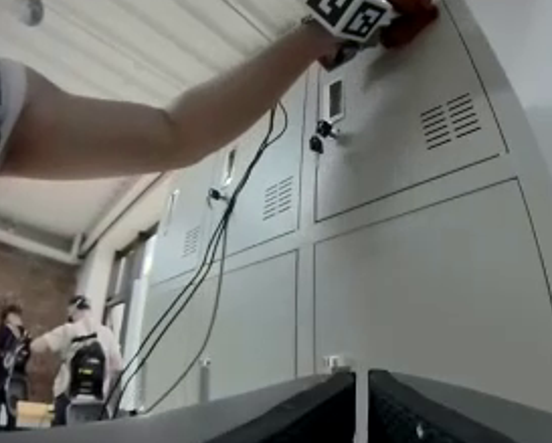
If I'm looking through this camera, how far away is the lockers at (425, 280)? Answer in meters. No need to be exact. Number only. 0.26
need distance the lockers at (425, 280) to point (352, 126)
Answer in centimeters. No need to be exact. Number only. 25
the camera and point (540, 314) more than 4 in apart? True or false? true
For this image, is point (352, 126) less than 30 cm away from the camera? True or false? false
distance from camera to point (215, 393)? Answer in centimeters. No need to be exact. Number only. 45
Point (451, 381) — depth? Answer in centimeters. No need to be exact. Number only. 21
